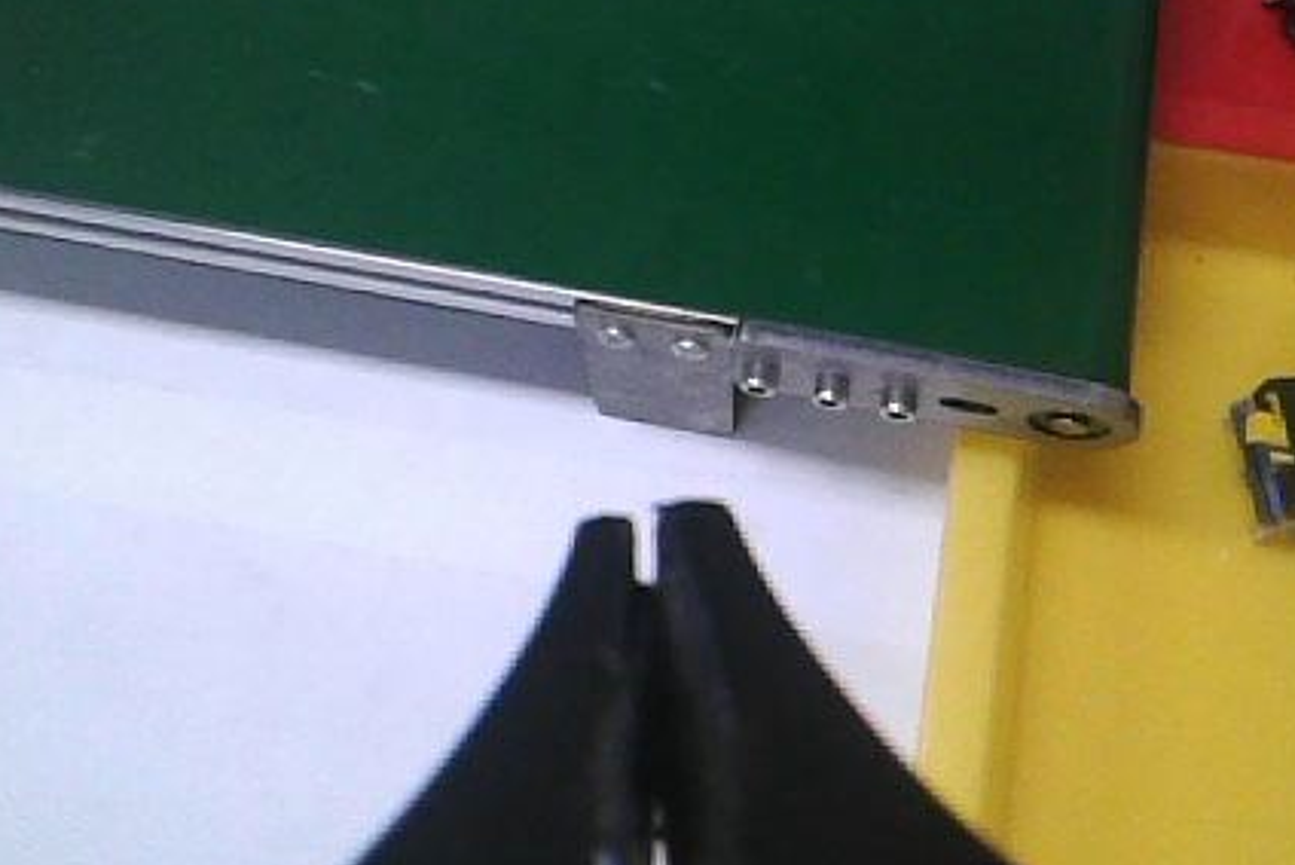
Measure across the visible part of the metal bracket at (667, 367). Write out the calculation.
Actual span ≈ 3.3 cm
Edge pixels: (584, 357), (730, 375)
Apparent span = √((730 − 584)² + (375 − 357)²) = 147 px
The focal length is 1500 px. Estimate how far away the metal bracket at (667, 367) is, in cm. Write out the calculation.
Depth = focal length × actual span / apparent span = 1500 × 3.3 / 147 = 33.7 cm
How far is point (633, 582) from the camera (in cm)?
10.0
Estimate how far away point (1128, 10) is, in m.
0.33
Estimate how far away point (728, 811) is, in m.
0.07
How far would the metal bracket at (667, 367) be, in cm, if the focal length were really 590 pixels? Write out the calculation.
Depth = focal length × actual span / apparent span = 590 × 3.3 / 147 = 13.2 cm
